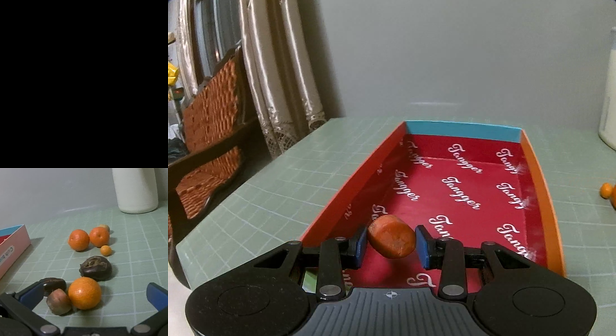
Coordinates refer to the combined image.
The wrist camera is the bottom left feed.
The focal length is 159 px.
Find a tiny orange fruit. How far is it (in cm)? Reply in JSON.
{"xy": [105, 250], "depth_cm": 28.3}
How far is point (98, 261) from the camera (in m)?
0.233
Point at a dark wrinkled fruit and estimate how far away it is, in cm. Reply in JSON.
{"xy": [95, 268], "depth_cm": 22.1}
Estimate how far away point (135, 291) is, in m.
0.197
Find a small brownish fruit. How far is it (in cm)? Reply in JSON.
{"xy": [58, 301], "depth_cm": 17.3}
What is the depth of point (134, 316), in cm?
16.1
